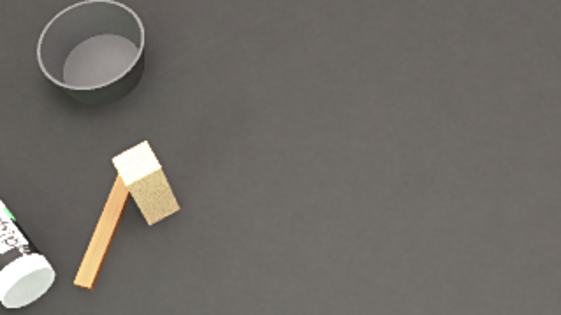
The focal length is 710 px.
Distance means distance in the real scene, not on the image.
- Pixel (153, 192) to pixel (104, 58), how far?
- 7.4 inches
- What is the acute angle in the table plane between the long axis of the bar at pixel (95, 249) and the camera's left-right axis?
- 74 deg
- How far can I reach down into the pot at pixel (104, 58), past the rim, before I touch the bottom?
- 1.5 inches
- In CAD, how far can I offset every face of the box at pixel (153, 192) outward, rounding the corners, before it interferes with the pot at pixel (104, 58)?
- 3.8 inches
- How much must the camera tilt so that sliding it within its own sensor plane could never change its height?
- 28 deg
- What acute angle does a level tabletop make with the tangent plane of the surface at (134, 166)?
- 0 deg
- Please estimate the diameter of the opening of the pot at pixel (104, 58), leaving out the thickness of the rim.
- 3.8 inches
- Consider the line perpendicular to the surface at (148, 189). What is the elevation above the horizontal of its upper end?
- 0 deg
